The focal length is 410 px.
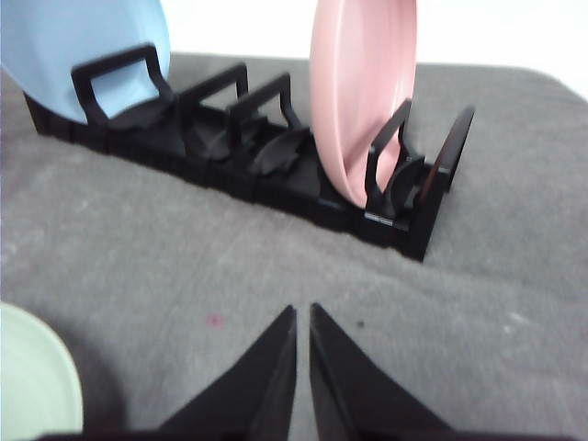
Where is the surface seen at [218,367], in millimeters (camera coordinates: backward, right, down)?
(-229, -46, 81)

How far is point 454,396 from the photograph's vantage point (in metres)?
0.224

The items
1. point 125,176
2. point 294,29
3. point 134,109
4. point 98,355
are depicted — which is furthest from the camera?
point 294,29

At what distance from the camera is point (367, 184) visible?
11.98 inches

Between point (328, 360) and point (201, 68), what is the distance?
0.602 metres

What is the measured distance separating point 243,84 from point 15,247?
242mm

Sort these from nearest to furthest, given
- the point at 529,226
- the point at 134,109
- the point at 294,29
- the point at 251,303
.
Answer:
the point at 251,303, the point at 529,226, the point at 134,109, the point at 294,29

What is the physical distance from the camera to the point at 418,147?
450 mm

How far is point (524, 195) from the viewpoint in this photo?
0.387 metres

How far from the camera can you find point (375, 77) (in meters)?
0.372

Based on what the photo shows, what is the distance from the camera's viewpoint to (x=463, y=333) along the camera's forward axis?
0.845ft

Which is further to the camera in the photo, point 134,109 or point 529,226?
point 134,109

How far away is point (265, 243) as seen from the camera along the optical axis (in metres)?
0.313

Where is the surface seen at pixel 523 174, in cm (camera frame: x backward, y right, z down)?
(-41.7, 22.1, -4.5)

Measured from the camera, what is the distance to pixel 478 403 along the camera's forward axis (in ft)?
0.726

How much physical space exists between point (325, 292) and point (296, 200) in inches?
3.36

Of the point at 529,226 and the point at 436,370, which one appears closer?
the point at 436,370

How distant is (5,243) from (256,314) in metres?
0.191

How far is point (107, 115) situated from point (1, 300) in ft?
0.718

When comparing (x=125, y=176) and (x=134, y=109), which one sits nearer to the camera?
(x=125, y=176)

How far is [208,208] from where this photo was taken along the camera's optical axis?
0.344 meters

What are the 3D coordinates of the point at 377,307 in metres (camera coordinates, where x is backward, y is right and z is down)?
(-0.270, 0.049, 0.057)

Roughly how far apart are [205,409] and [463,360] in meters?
0.208
